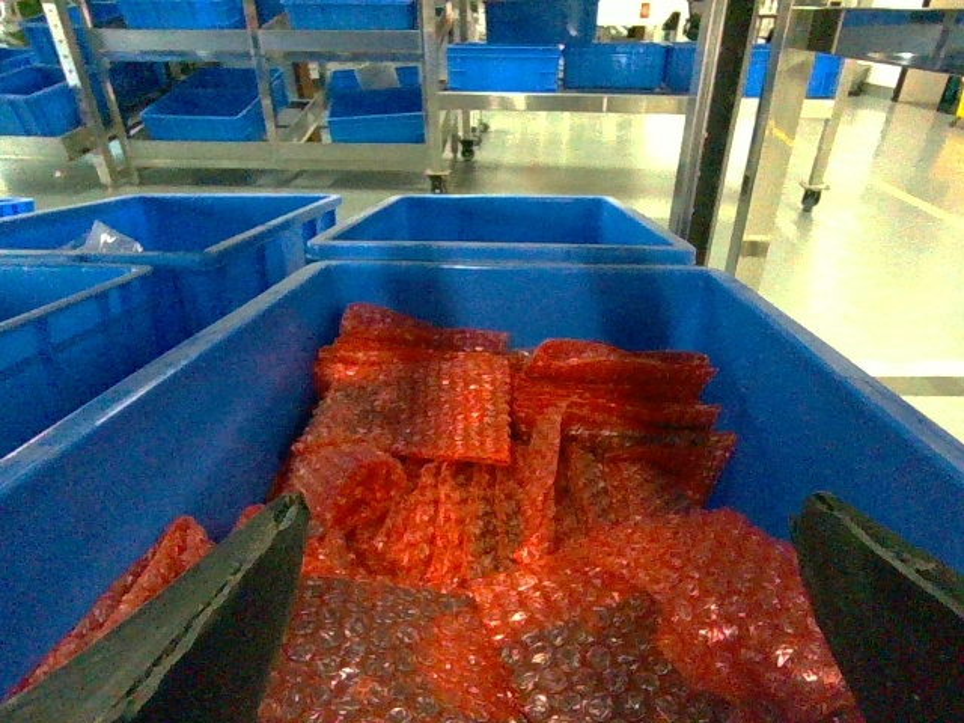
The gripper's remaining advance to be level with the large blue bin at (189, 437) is 163 mm.
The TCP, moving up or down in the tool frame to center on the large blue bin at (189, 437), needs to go 106 mm down.
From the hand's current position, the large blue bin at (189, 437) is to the left.
